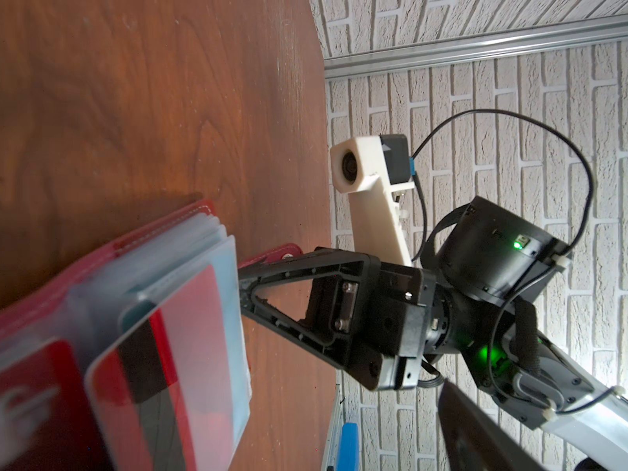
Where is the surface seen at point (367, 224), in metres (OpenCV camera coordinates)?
(0.039, -0.007, 0.189)

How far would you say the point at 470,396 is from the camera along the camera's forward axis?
614mm

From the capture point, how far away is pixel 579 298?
0.550 meters

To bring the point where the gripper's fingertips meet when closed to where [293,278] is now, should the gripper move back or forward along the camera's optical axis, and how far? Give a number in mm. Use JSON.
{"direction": "forward", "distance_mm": 57}

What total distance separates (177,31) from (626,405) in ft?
1.355

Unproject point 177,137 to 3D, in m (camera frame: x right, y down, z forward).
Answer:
(-0.060, -0.040, 0.120)

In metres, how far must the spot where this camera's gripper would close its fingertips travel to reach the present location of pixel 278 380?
0.155

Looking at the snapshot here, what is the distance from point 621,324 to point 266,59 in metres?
0.829

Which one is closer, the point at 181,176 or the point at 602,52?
the point at 181,176

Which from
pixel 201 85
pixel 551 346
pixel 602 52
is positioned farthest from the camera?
pixel 602 52

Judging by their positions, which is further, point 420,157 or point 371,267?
point 420,157

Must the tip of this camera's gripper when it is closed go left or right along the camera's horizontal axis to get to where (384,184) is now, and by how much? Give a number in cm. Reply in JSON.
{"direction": "right", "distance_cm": 4.3}

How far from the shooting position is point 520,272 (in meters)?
0.180

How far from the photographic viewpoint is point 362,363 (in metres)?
0.146

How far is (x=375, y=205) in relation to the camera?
0.178 m

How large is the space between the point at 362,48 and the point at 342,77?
2.82 inches

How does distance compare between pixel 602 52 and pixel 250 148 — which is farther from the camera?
pixel 602 52

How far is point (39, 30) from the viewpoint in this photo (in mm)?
72

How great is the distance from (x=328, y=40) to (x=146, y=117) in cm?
59.0

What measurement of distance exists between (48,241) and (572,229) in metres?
0.798

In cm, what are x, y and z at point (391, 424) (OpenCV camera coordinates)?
(20.2, 45.7, 65.4)

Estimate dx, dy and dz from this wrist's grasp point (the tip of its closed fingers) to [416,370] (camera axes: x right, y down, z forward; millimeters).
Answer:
(55, 17, 52)

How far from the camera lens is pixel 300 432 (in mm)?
290

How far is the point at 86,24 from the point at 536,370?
30.0cm

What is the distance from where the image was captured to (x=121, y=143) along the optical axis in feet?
0.303

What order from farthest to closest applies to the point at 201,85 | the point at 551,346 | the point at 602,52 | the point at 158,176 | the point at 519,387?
the point at 602,52 > the point at 551,346 > the point at 519,387 > the point at 201,85 > the point at 158,176

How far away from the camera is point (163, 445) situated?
69 millimetres
